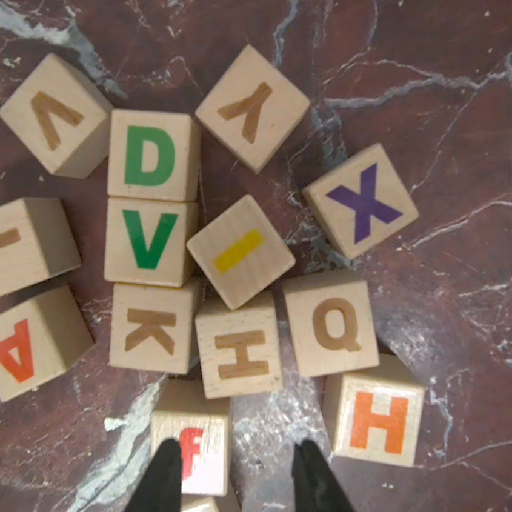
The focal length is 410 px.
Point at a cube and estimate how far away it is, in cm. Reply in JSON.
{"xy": [360, 199], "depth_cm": 14.6}
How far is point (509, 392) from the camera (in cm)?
17.6
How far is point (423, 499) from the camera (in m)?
0.18
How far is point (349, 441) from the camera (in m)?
0.15
